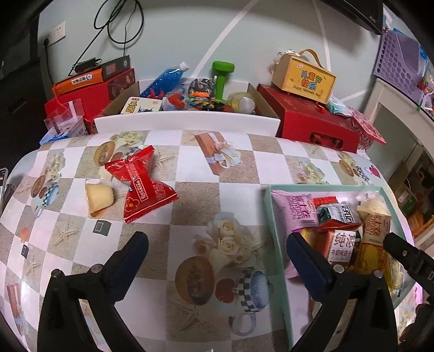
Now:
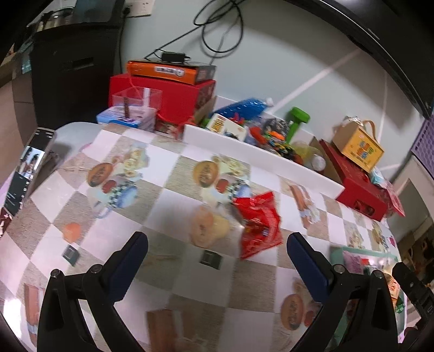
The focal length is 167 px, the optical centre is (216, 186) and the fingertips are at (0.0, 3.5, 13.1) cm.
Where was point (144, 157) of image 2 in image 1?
[63, 159]
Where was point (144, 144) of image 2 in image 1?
[62, 150]
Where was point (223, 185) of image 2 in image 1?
[117, 158]
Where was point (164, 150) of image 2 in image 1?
[75, 148]
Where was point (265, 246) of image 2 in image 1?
[153, 205]
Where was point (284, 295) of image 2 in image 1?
[181, 258]
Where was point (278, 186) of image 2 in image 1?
[179, 139]
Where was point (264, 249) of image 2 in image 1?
[153, 208]
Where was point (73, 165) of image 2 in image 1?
[22, 187]
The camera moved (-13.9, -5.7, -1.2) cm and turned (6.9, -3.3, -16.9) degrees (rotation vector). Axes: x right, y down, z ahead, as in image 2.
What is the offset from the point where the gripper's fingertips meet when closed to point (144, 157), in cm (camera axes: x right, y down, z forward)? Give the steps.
Same point in image 1: (63, 159)
Lens distortion: too large to triangulate
Estimated depth ≈ 25.4 cm
Right of the camera ≈ -11.7 cm
Down from the camera ≈ -4.8 cm
From the fingertips = (right, down, depth) - fingertips = (-11.7, -4.8, 25.4) - (0.0, 3.5, 13.1) = (-11.7, -8.3, 12.3) cm
Between the fingers? no
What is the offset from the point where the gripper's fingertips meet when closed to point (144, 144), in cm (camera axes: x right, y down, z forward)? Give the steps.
Same point in image 1: (62, 150)
Lens distortion: too large to triangulate
Estimated depth ≈ 26.6 cm
Right of the camera ≈ -12.5 cm
Down from the camera ≈ -7.3 cm
From the fingertips = (right, down, depth) - fingertips = (-12.5, -7.3, 26.6) - (0.0, 3.5, 13.1) = (-12.5, -10.8, 13.5) cm
Between the fingers? no
